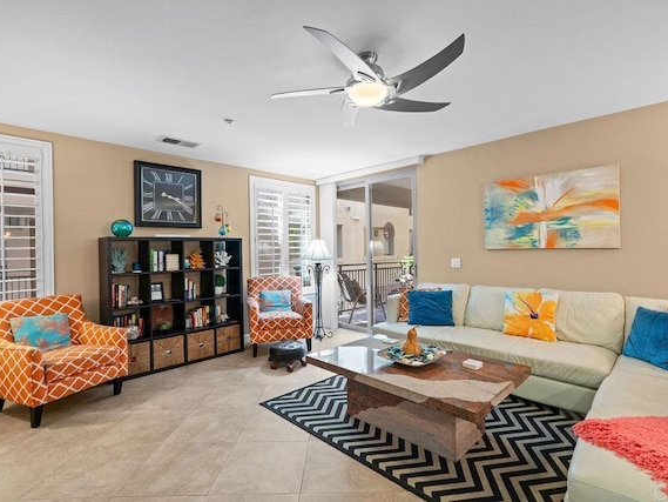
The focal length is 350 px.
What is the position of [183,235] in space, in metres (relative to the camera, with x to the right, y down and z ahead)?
(-1.93, -0.20, 4.60)

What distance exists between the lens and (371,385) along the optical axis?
7.49ft

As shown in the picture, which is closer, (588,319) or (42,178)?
(588,319)

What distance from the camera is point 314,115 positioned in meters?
3.20

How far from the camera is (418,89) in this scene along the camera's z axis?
2691 millimetres

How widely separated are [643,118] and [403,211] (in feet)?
9.01

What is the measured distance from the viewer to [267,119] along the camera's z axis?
10.8 ft

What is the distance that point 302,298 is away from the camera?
5097 mm

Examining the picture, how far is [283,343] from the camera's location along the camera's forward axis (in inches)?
157

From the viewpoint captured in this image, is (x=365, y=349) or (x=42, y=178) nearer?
(x=365, y=349)

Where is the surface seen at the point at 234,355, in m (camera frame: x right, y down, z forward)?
(-1.25, 1.32, 4.49)

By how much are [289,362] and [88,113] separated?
9.93 ft

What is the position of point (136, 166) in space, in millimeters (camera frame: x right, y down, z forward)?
(-2283, -982, 4175)

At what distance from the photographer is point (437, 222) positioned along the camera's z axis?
4442 mm

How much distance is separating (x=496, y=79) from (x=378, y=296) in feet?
11.7

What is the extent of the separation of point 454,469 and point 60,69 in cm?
362

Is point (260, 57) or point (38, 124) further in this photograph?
point (38, 124)

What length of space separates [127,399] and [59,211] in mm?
2026

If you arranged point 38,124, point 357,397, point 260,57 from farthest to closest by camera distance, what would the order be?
point 38,124
point 357,397
point 260,57

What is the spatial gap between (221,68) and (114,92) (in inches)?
38.8

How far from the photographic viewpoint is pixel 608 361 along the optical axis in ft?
8.39

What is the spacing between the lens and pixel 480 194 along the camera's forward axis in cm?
401

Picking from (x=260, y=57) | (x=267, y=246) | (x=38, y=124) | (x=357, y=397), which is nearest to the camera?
(x=260, y=57)
